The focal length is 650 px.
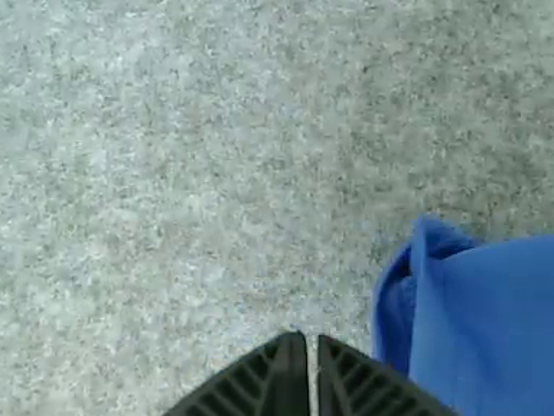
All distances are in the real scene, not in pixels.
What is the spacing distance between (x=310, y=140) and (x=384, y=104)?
0.023m

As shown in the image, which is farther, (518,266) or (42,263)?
(42,263)

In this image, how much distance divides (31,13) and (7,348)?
9.8cm

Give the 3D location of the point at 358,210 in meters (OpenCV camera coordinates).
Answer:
(0.023, 0.001, 0.183)

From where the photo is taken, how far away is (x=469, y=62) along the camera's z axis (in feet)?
0.595

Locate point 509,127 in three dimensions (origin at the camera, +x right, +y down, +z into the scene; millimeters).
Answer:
(65, -23, 178)

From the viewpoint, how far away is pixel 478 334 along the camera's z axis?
0.170 meters

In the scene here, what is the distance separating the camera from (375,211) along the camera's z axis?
18.3 cm

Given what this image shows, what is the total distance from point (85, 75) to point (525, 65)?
0.126 m

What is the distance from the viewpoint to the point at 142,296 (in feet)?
0.629

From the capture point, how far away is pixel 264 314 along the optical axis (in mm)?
186

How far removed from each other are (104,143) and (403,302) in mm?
97

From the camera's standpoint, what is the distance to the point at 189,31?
19.5 centimetres

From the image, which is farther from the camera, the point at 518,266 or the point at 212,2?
the point at 212,2

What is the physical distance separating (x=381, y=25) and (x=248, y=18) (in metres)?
0.038

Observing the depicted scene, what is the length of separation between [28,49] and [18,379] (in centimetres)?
9.6

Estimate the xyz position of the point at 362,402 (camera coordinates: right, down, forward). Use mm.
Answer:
(14, 32, 106)

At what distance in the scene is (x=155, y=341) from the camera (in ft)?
0.624

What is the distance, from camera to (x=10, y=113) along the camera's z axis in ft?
0.662

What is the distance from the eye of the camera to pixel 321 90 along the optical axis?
18.8 centimetres
